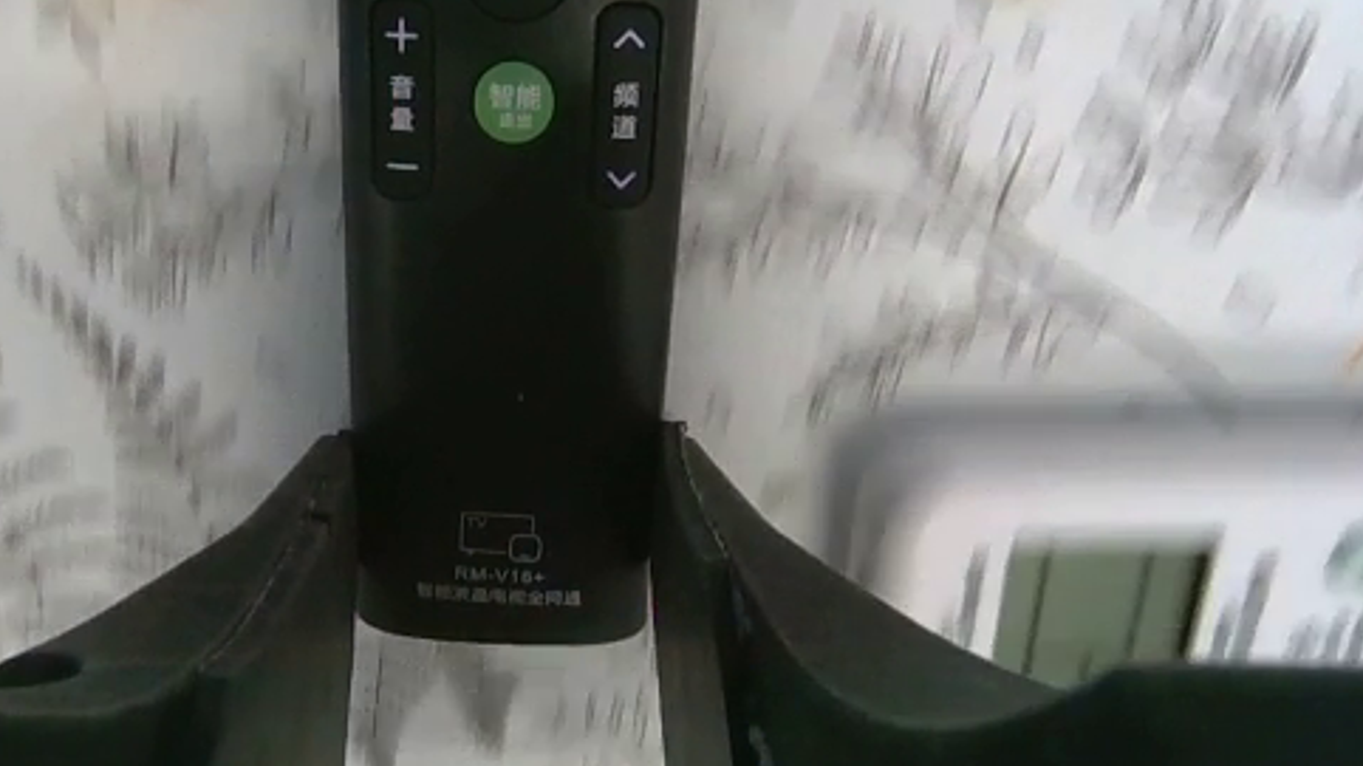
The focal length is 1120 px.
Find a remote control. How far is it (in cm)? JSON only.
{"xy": [518, 55], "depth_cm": 11.7}
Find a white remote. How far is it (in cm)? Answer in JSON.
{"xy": [1118, 563], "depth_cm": 13.5}
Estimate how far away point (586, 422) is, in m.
0.132
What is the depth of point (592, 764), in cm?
17.2
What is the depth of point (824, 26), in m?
0.132
